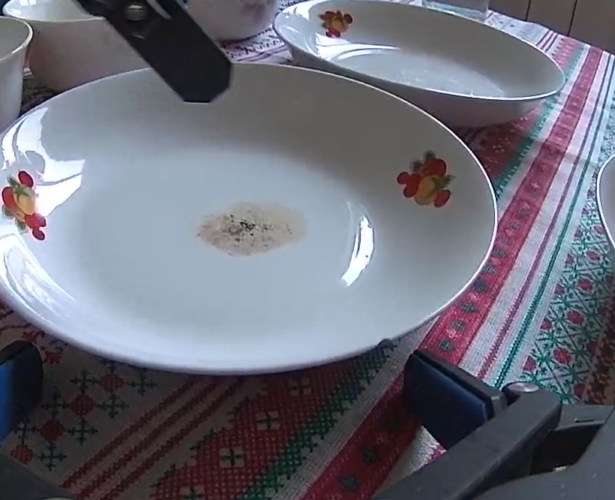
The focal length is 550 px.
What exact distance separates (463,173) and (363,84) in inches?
2.86

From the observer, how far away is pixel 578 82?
15.51 inches

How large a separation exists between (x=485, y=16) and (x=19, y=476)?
1.698 ft

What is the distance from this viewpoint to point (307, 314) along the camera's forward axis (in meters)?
0.171

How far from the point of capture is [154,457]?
131 mm

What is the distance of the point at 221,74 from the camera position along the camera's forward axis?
15.7cm

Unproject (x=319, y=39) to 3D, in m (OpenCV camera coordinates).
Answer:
(0.011, -0.139, 0.354)

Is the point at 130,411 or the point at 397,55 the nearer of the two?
the point at 130,411

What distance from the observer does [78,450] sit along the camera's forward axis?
12.8 centimetres

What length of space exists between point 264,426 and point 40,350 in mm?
71

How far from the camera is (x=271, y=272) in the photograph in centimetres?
18.5

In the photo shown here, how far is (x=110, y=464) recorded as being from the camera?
0.415ft

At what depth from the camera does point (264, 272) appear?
0.606 feet

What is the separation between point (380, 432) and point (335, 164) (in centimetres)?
12.5

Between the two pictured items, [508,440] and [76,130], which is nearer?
[508,440]

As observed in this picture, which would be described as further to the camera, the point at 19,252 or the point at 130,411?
the point at 19,252

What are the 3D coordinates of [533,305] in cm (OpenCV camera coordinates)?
(8.4, 2.1, 19.4)
